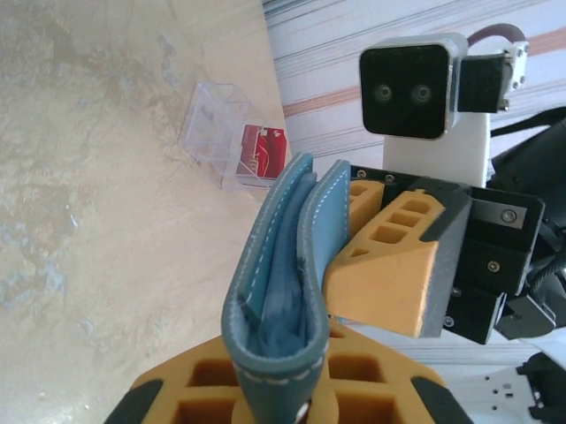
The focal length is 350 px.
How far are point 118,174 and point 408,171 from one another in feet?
0.80

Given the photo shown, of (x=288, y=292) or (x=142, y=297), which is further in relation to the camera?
(x=142, y=297)

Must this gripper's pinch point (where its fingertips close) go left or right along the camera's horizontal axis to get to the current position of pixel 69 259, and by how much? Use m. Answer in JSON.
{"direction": "left", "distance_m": 0.153}

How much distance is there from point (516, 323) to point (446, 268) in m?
0.16

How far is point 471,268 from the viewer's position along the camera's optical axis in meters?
0.15

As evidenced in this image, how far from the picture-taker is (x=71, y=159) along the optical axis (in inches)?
10.24

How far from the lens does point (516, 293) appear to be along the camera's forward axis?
0.14 meters

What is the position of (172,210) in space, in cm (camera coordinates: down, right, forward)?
(0.1, -11.2, 36.2)

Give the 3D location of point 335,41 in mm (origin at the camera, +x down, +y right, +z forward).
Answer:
(-361, 121, 738)

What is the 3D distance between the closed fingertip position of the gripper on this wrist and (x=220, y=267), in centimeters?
34.8

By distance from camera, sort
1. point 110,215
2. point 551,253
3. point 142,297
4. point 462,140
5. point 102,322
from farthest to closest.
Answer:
point 142,297, point 110,215, point 102,322, point 551,253, point 462,140

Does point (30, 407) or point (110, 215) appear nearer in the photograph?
point (30, 407)

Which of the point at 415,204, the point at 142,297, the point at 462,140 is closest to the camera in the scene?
the point at 415,204

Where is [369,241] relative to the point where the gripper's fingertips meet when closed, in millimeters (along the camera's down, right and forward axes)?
(-24, 29, 22)

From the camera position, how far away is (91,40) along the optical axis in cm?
29.4

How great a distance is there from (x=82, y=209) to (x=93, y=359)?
113 millimetres

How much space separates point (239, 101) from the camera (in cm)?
54.0

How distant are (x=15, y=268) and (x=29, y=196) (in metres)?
0.05

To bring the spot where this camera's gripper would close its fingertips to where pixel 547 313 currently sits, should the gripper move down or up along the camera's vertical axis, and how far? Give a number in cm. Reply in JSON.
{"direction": "down", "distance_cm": 3.4}

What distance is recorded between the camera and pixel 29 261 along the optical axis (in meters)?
0.22

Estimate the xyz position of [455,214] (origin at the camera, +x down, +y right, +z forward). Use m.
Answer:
(0.002, 0.064, 0.125)

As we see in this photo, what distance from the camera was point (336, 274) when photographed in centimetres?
10.6

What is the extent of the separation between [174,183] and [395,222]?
0.949 ft

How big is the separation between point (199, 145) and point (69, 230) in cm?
19.9

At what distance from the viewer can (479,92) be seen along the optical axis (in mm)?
142

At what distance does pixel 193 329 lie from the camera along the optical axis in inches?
14.38

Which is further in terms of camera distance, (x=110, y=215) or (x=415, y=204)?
(x=110, y=215)
